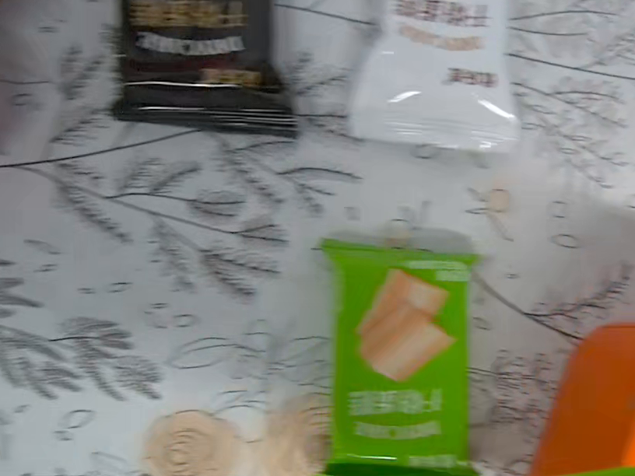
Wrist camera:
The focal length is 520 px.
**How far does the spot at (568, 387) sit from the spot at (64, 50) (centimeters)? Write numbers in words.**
Nineteen centimetres.

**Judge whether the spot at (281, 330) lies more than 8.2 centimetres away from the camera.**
Yes.

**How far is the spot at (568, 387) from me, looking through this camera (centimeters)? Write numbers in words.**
Sixteen centimetres.

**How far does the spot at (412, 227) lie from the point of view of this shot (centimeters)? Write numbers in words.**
Nineteen centimetres.

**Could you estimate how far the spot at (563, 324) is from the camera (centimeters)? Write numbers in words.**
Seventeen centimetres.

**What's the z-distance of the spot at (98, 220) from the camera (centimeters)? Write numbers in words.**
Twenty centimetres.

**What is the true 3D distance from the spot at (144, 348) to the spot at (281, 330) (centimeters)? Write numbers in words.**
Four centimetres.

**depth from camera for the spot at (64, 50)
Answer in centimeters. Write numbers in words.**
Twenty centimetres.

